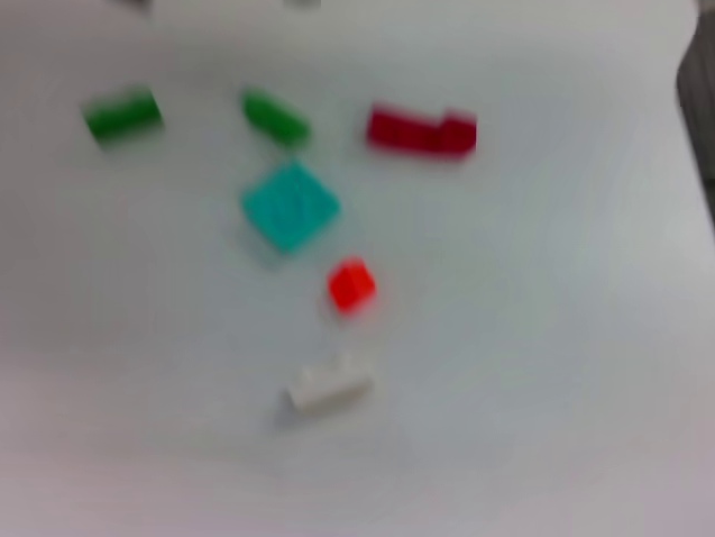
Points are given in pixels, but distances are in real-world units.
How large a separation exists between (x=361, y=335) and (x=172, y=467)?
91mm

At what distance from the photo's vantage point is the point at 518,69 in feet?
1.137

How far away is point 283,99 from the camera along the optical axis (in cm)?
33.8

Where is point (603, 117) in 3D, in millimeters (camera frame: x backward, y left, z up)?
(-335, -119, 73)

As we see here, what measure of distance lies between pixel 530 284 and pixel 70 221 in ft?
0.675

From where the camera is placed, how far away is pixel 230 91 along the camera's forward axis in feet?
1.114

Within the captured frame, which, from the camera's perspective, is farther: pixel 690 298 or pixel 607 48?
pixel 607 48

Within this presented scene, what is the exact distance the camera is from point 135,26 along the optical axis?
0.357m

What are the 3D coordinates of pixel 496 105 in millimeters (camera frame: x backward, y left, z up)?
(-337, -68, 80)

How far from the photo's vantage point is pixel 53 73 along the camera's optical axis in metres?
0.343

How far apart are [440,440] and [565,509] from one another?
0.052 metres

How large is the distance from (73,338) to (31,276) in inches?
1.42

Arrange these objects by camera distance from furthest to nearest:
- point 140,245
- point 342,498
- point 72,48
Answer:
point 72,48, point 140,245, point 342,498

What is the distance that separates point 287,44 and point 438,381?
7.47 inches

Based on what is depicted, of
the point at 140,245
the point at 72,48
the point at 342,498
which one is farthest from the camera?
the point at 72,48

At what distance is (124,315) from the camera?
11.36 inches

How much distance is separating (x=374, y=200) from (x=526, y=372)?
102 millimetres

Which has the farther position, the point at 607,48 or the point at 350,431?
the point at 607,48

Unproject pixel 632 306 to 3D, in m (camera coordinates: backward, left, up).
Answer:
(-0.294, -0.117, -0.016)

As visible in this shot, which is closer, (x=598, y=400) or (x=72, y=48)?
(x=598, y=400)

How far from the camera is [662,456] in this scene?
0.268 meters

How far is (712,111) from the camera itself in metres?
1.467

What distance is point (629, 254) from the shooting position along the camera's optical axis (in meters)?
0.304
